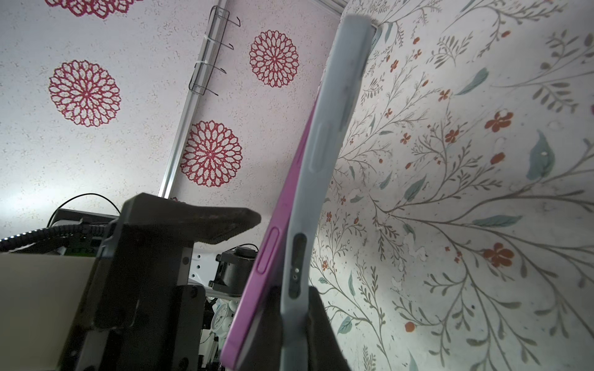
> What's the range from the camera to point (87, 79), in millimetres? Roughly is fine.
594 millimetres
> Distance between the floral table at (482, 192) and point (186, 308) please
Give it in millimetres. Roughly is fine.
232 millimetres
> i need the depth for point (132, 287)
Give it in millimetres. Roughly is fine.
120 millimetres
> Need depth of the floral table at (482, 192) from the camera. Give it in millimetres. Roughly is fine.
159 millimetres
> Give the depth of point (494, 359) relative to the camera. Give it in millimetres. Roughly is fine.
128 millimetres
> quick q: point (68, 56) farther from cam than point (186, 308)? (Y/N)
Y
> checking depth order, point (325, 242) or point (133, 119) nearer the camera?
Point (325, 242)
